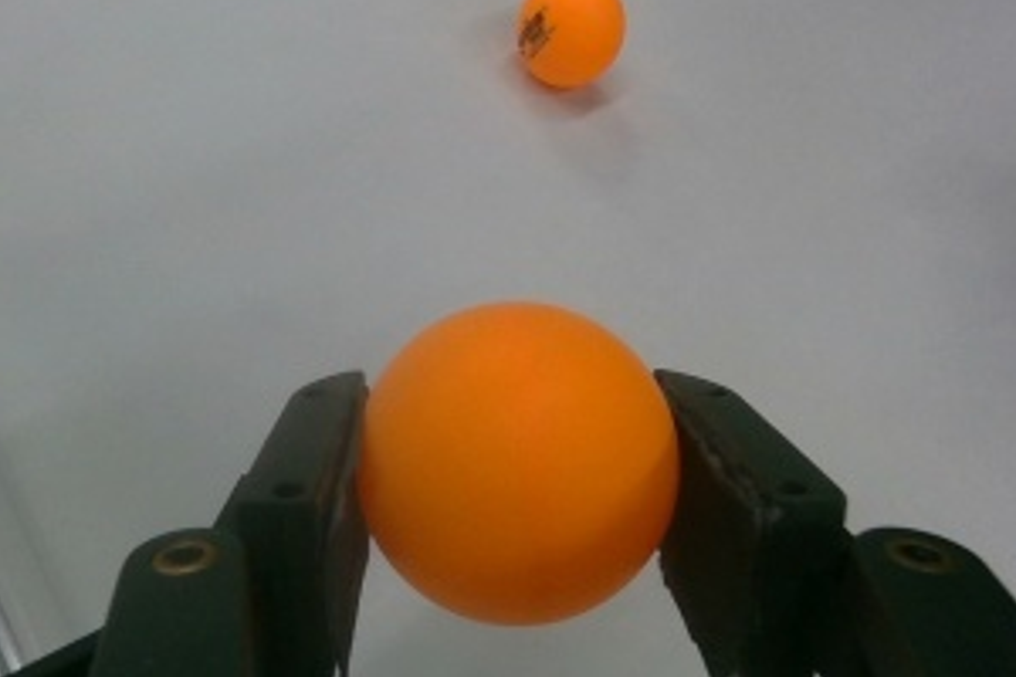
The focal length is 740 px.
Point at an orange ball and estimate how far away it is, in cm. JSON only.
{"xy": [519, 465], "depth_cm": 7.2}
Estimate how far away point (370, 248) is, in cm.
23.3
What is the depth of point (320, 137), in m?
0.250
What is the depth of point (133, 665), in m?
0.056
